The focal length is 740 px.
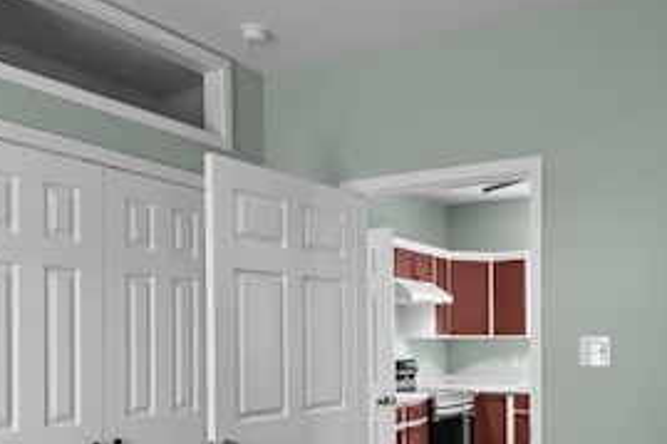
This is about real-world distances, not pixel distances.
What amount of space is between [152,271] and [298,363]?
74 cm

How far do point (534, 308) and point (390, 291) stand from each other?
6.05 feet

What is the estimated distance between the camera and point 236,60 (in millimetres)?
3932

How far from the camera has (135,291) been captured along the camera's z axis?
3.21 m

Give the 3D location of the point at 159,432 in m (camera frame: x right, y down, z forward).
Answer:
(-0.74, 0.92, 3.23)

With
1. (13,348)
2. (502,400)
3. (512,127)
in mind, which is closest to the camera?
(13,348)

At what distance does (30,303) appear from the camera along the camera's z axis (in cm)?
282

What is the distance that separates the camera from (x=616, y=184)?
9.64ft

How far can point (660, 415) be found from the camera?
8.81ft

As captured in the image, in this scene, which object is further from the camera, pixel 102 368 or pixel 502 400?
pixel 502 400

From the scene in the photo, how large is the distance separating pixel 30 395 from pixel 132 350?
0.48m

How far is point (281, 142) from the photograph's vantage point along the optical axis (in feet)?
13.1

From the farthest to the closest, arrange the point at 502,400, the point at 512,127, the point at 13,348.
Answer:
1. the point at 502,400
2. the point at 512,127
3. the point at 13,348

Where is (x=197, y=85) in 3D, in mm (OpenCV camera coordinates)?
(-705, -702, 4229)

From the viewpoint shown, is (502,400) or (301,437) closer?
(301,437)

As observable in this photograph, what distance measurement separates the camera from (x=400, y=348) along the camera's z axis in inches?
246

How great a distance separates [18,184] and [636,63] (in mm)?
2388

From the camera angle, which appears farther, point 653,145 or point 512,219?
point 512,219

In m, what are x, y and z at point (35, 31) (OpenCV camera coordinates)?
(-1.32, -0.83, 3.69)

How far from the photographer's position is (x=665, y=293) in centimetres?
275

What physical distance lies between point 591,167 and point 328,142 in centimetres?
136

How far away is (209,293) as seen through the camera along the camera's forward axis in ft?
9.50

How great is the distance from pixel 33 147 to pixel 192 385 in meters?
1.20
